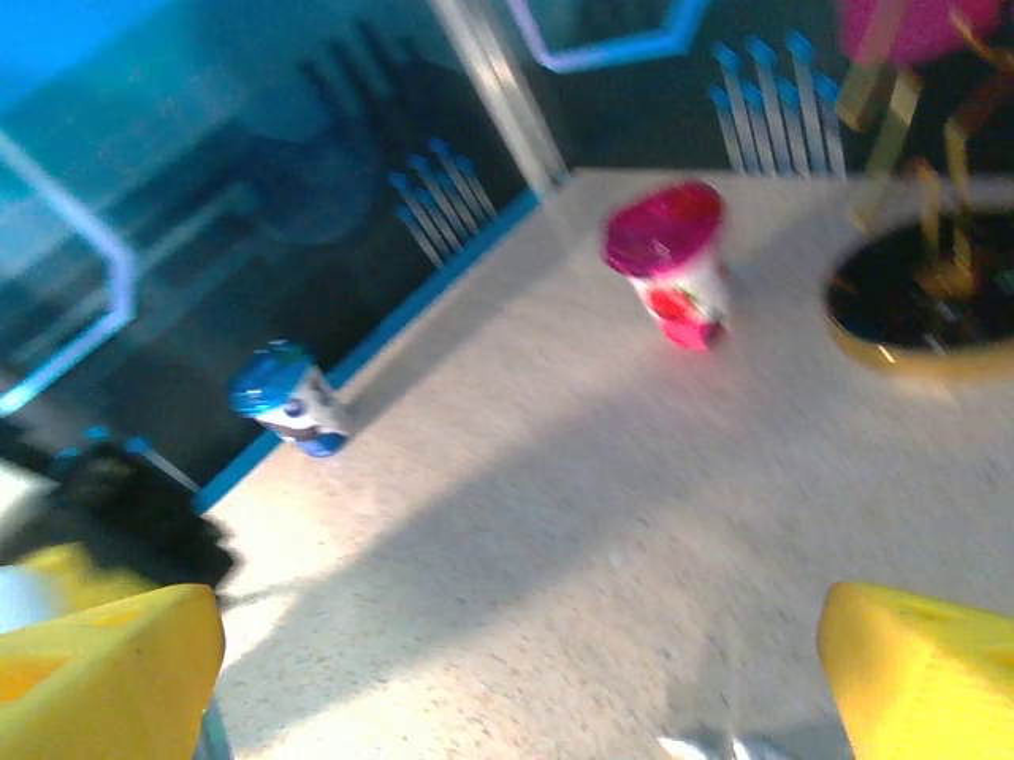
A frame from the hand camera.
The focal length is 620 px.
<question>Give me the longest visible dimension of the pink-lidded strawberry cup. Round it. Answer in a sentence.</question>
<answer>The true length of the pink-lidded strawberry cup, not its pixel size, is 12 cm.</answer>
<question>20 cm of clearance, enough for the pink-lidded strawberry cup? (Y/N)</question>
<answer>Y.</answer>
<question>Tell me the distance between the camera and the pink-lidded strawberry cup. Round it. Answer in a sentence.</question>
<answer>From where the picture was taken, the pink-lidded strawberry cup is about 44 cm away.</answer>
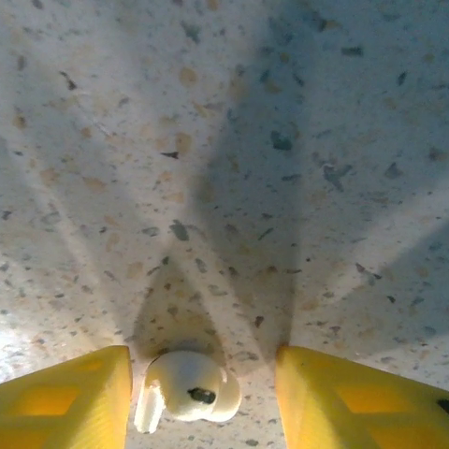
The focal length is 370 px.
<question>Tell me the distance between the camera and the white earbud. Round it. Answer in a sentence.</question>
<answer>From where the picture was taken, the white earbud is about 9 cm away.</answer>
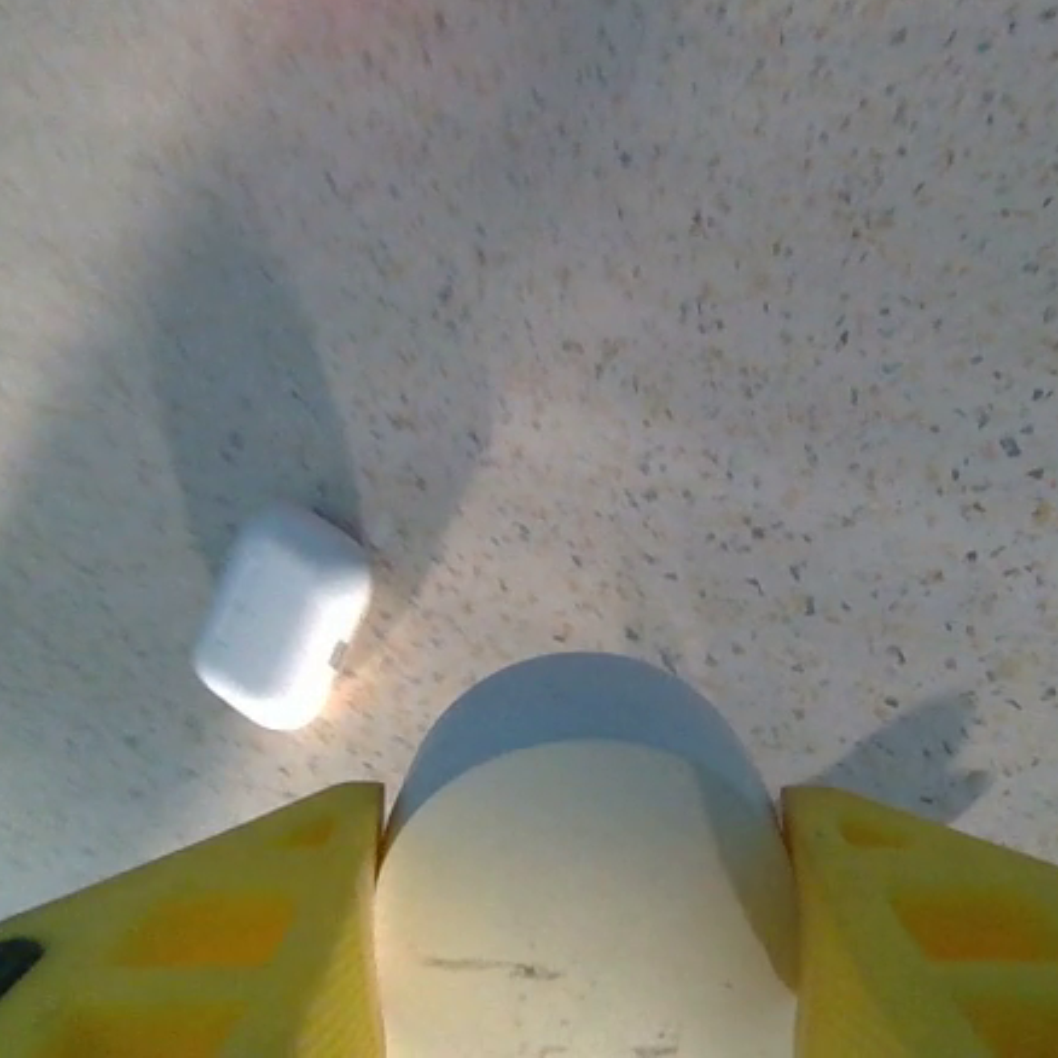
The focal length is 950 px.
<question>Tell me the distance between the camera and the smaller white case. Round it. Answer in a sentence.</question>
<answer>From where the picture was taken, the smaller white case is about 26 cm away.</answer>
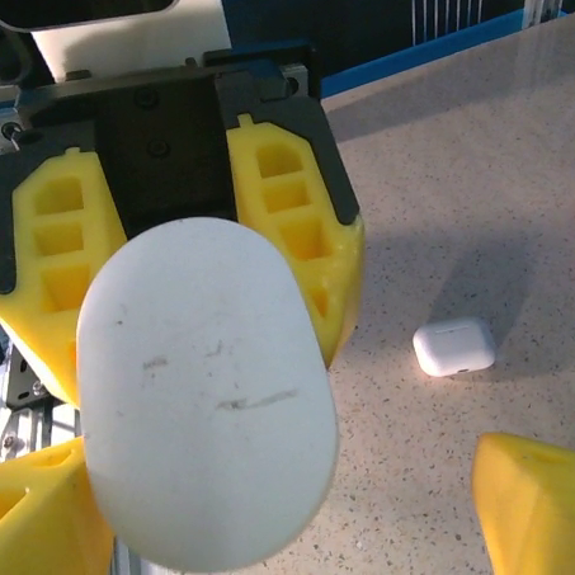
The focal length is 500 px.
<question>Tell me the distance between the camera and the smaller white case. Round it. Answer in a sentence.</question>
<answer>From where the picture was taken, the smaller white case is about 38 cm away.</answer>
